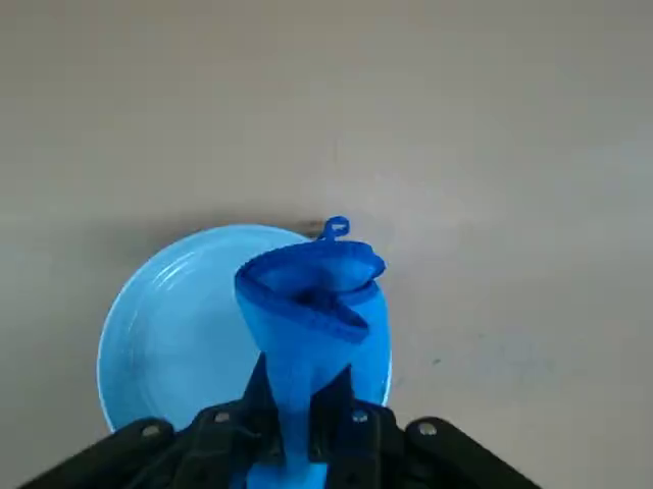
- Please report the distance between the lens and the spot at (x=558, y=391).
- The spot at (x=558, y=391) sits about 32 centimeters away.
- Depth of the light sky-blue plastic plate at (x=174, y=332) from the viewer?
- Maybe 28 centimeters.
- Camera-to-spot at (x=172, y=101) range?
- The depth is 28 centimeters.
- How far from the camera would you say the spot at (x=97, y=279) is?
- 28 centimeters.
